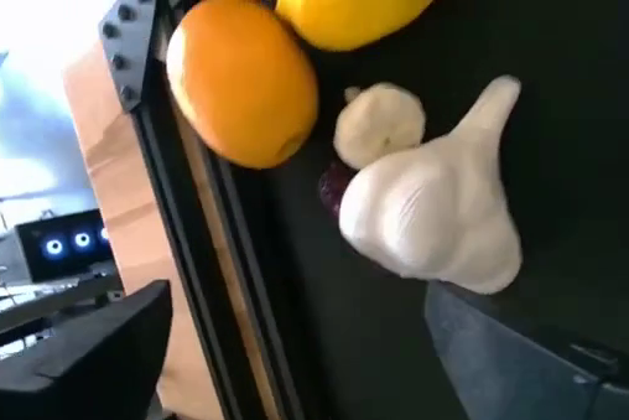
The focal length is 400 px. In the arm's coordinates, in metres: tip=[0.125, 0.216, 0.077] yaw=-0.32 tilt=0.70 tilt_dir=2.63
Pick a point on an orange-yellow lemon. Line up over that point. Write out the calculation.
Orange-yellow lemon: pixel (242, 81)
Going straight down, the gripper lands at: (408, 239)
Gap right in the image ≈ -0.050 m
Gap up in the image ≈ 0.062 m
Image right, in the arm's axes = (cos(yaw), sin(yaw)) = (cos(-0.32), sin(-0.32)) = (0.949, -0.315)
Image up, in the arm's axes = (-sin(yaw), cos(yaw)) = (0.315, 0.949)
Move = gap right · image right + gap up · image up = -0.050 · (0.949, -0.315) + 0.062 · (0.315, 0.949) = (-0.028, 0.075) m
Goal = tip + move = (0.125, 0.216) + (-0.028, 0.075) = (0.097, 0.291) m
Distance to move = √((-0.028)² + 0.075²) = 0.080 m
Lined up before moving (within 0.02 m)? 0.080 ≥ 0.02, so no
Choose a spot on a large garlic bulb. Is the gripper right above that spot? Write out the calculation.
Large garlic bulb: pixel (435, 212)
Going straight down, the gripper lands at: (408, 239)
Gap right in the image ≈ 0.021 m
Gap up in the image ≈ 0.020 m
Image right, in the arm's axes = (cos(yaw), sin(yaw)) = (cos(-0.32), sin(-0.32)) = (0.949, -0.315)
Image up, in the arm's axes = (-sin(yaw), cos(yaw)) = (0.315, 0.949)
Move = gap right · image right + gap up · image up = 0.021 · (0.949, -0.315) + 0.020 · (0.315, 0.949) = (0.026, 0.012) m
Goal = tip + move = (0.125, 0.216) + (0.026, 0.012) = (0.151, 0.228) m
Distance to move = √(0.026² + 0.012²) = 0.029 m
Lined up (within 0.02 m)? 0.029 ≥ 0.02, so no
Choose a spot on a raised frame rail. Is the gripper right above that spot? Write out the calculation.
Raised frame rail: pixel (175, 186)
Going straight down, the gripper lands at: (408, 239)
Gap right in the image ≈ -0.145 m
Gap up in the image ≈ 0.011 m
Image right, in the arm's axes = (cos(yaw), sin(yaw)) = (cos(-0.32), sin(-0.32)) = (0.949, -0.315)
Image up, in the arm's axes = (-sin(yaw), cos(yaw)) = (0.315, 0.949)
Move = gap right · image right + gap up · image up = -0.145 · (0.949, -0.315) + 0.011 · (0.315, 0.949) = (-0.134, 0.056) m
Goal = tip + move = (0.125, 0.216) + (-0.134, 0.056) = (-0.009, 0.272) m
Distance to move = √((-0.134)² + 0.056²) = 0.145 m
Lined up (within 0.02 m)? 0.145 ≥ 0.02, so no
